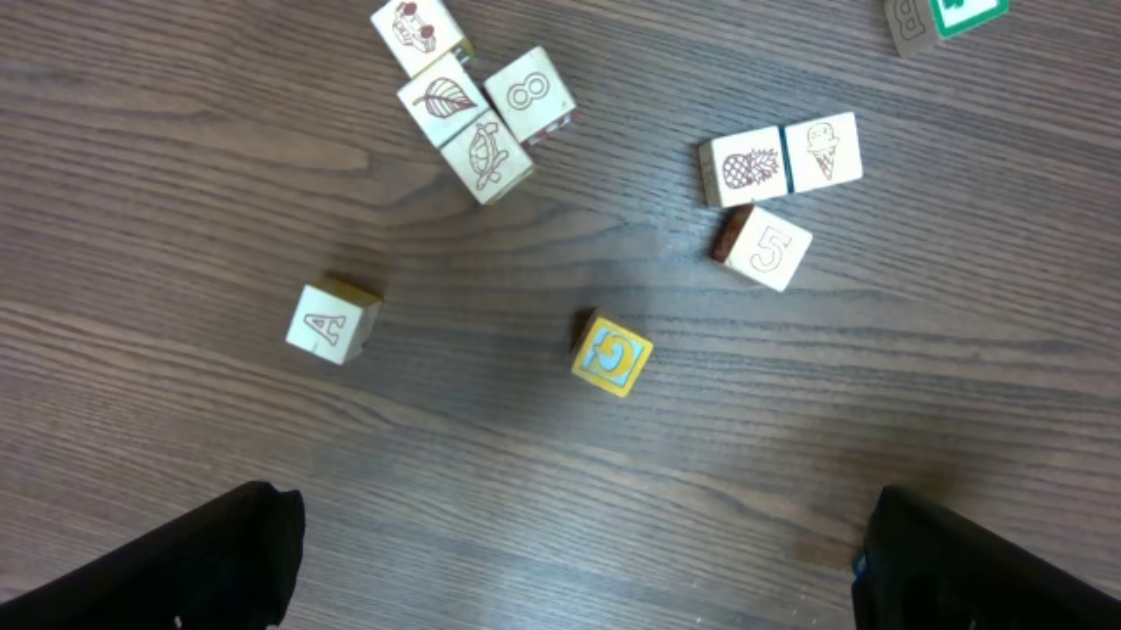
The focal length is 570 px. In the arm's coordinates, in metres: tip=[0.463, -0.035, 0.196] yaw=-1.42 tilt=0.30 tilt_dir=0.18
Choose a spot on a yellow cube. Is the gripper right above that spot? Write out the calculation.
Yellow cube: pixel (613, 350)
Going straight down, the gripper lands at: (564, 322)
Offset right in the image ≈ 0.023 m
Offset up in the image ≈ -0.008 m
Image right, in the arm's axes = (cos(yaw), sin(yaw)) = (cos(-1.42), sin(-1.42)) = (0.150, -0.989)
Image up, in the arm's axes = (-sin(yaw), cos(yaw)) = (0.989, 0.150)
Move = offset right · image right + offset up · image up = 0.023 · (0.150, -0.989) + (-0.008) · (0.989, 0.150) = (-0.004, -0.024) m
Goal = tip + move = (0.463, -0.035) + (-0.004, -0.024) = (0.459, -0.059) m
Distance to move = √((-0.004)² + (-0.024)²) = 0.024 m
Lined up (within 0.02 m)? 0.024 ≥ 0.02, so no
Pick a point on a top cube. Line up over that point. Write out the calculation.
Top cube: pixel (414, 37)
Going straight down, the gripper lands at: (564, 322)
Offset right in the image ≈ -0.066 m
Offset up in the image ≈ 0.129 m
Image right, in the arm's axes = (cos(yaw), sin(yaw)) = (cos(-1.42), sin(-1.42)) = (0.150, -0.989)
Image up, in the arm's axes = (-sin(yaw), cos(yaw)) = (0.989, 0.150)
Move = offset right · image right + offset up · image up = -0.066 · (0.150, -0.989) + 0.129 · (0.989, 0.150) = (0.118, 0.085) m
Goal = tip + move = (0.463, -0.035) + (0.118, 0.085) = (0.581, 0.050) m
Distance to move = √(0.118² + 0.085²) = 0.145 m
Lined up to begin with (within 0.02 m)? 0.145 ≥ 0.02, so no
